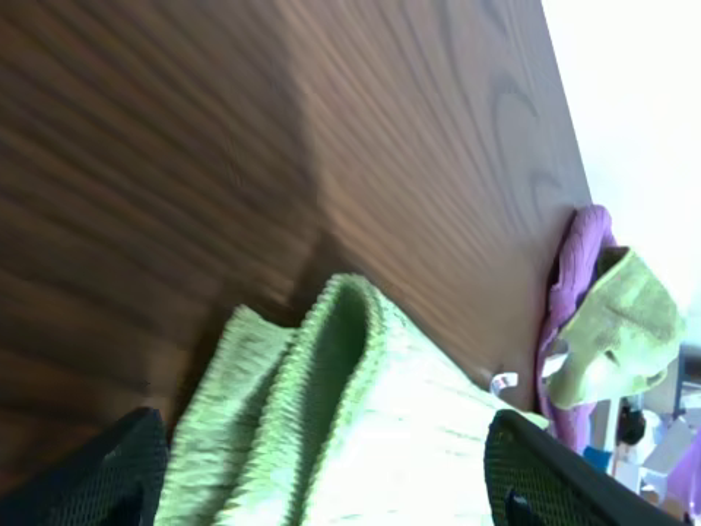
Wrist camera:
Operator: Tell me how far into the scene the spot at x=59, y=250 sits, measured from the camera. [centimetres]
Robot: 8.5 cm.
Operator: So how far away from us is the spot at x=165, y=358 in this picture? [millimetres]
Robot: 108 mm.
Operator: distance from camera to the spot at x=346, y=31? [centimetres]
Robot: 15.1 cm.
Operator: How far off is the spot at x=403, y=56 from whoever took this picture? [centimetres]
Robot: 18.3 cm.
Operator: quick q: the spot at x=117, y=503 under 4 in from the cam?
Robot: Yep.
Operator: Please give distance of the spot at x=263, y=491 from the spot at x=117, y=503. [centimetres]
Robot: 4.7 cm.
